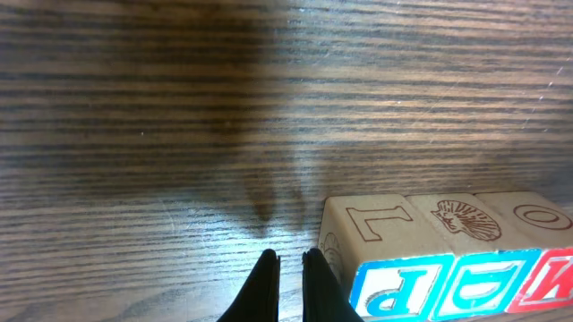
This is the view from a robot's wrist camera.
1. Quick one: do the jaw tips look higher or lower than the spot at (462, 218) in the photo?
lower
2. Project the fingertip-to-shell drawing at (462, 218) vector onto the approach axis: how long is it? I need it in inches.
0.3 in
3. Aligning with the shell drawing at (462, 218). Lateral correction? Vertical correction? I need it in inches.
2.3 in to the right, 0.5 in up
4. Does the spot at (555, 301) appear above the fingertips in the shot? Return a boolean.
false
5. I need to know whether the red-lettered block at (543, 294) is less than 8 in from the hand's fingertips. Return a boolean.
true
